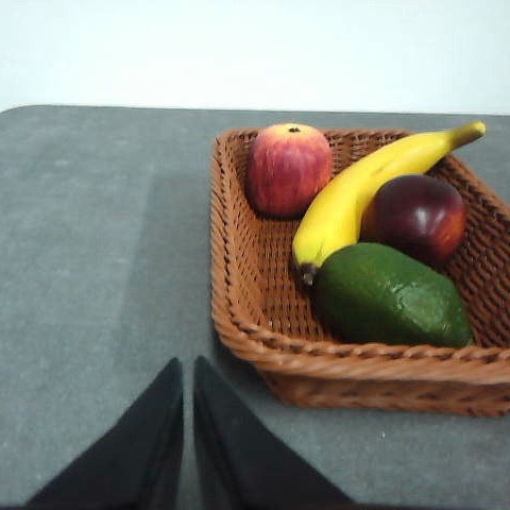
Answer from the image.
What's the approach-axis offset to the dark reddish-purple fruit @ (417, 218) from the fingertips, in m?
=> 0.198 m
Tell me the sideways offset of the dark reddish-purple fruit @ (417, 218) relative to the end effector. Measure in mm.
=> right: 147 mm
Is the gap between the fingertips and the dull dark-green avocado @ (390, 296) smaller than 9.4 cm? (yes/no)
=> no
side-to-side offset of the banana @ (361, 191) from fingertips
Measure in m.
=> right: 0.128 m
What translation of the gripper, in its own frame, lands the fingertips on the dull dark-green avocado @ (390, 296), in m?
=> right: 0.105 m; down: 0.039 m; forward: 0.126 m
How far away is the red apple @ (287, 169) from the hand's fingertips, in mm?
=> 280 mm
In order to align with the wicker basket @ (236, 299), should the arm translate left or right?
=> right
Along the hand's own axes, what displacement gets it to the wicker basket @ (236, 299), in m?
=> right: 0.022 m; down: 0.032 m; forward: 0.109 m
